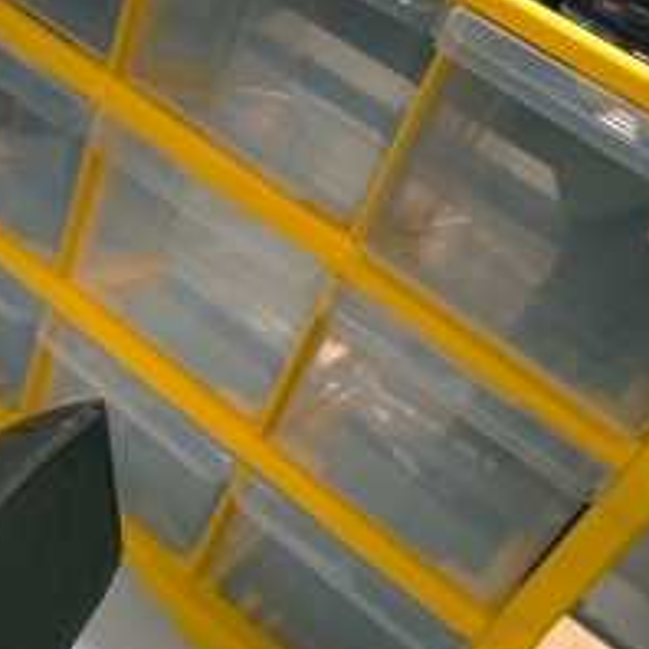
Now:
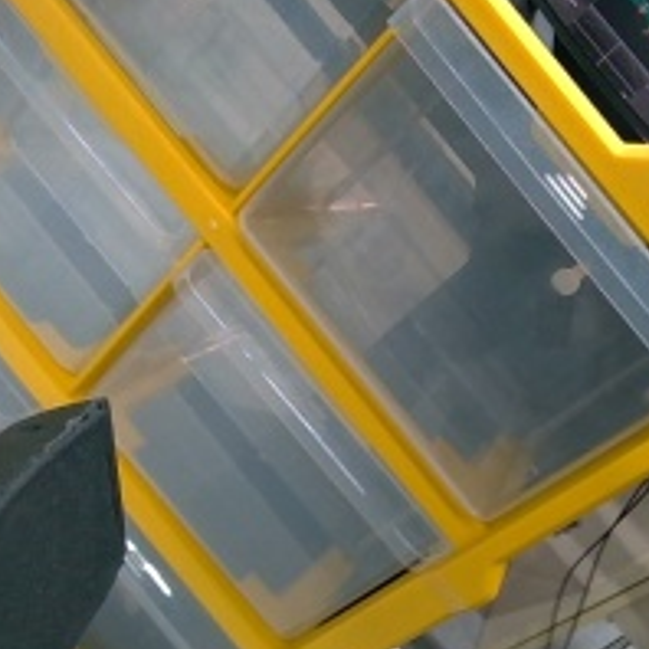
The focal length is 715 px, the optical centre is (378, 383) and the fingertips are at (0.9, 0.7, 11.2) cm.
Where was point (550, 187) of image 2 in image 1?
[602, 124]
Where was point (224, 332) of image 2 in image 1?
[370, 346]
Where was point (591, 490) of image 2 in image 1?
out of view
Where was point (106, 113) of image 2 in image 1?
[238, 198]
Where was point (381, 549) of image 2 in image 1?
[558, 493]
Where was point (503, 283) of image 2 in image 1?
[602, 250]
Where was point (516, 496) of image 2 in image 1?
out of view
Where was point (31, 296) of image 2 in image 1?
[210, 371]
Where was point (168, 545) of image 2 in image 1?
[373, 551]
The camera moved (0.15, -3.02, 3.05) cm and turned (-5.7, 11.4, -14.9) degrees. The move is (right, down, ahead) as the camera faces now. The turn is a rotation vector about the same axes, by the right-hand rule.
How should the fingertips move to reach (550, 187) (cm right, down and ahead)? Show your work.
In image 1: (602, 124)
Lens distortion: small
Without the rotation = (602, 124) rotated by (5.7, -11.4, 14.9) degrees = (526, 105)
Shift in y = 105 - 187 = -82 px
Pixels from centre = 105 - 383 = -278 px
Depth = (focal length × move down - pixels from centre × move ahead) / shift = (715 × (-3.02) - (-278) × 3.05) / (-82) = (-2159.3 - (-847.9)) / (-82) = -1311.4 / (-82) = 16.0 cm
Right of the camera = (x - centre x) × depth / focal length = (550 - 378) × 16.0 / 715 = 3.8 cm
Down from the camera = (y - centre y) × depth / focal length = (187 - 383) × 16.0 / 715 = -4.4 cm
Offset = (right, down, depth) - fingertips = (3.8, -4.4, 16.0) - (0.9, 0.7, 11.2) = (2.9, -5.1, 4.8) cm
Between the fingers? no
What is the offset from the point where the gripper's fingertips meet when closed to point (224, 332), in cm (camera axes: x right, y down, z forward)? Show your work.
In image 1: (370, 346)
Lens distortion: small
Without the rotation = (370, 346) rotated by (5.7, -11.4, 14.9) degrees = (246, 253)
Shift in y = 253 - 332 = -79 px
Pixels from centre = 253 - 383 = -130 px
Depth = (focal length × move down - pixels from centre × move ahead) / shift = (715 × (-3.02) - (-130) × 3.05) / (-79) = (-2159.3 - (-396.5)) / (-79) = -1762.8 / (-79) = 22.3 cm
Right of the camera = (x - centre x) × depth / focal length = (224 - 378) × 22.3 / 715 = -4.8 cm
Down from the camera = (y - centre y) × depth / focal length = (332 - 383) × 22.3 / 715 = -1.6 cm
Offset = (right, down, depth) - fingertips = (-4.8, -1.6, 22.3) - (0.9, 0.7, 11.2) = (-5.7, -2.3, 11.1) cm
Between the fingers? no
